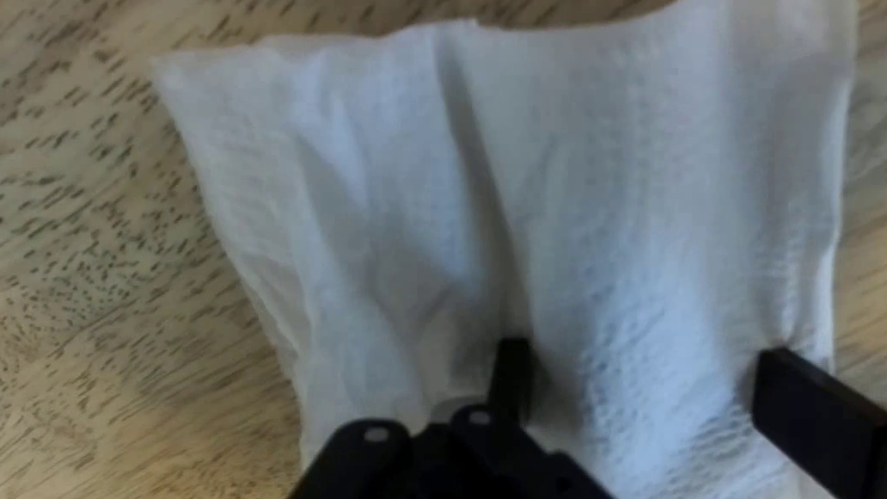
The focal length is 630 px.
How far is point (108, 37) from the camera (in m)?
0.14
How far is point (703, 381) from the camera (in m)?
0.15
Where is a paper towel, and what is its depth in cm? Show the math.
Position in the image: (482, 183)
Edges: (221, 241), (833, 245)
Size in pixels = sqrt((833 - 221)^2 + (245 - 241)^2) = 612 px
Real size ≈ 14.1 cm
Distance from the camera = focal length * real size / size in pixels = 630 * 14.1 / 612 = 14.5 cm
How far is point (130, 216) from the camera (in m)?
0.15
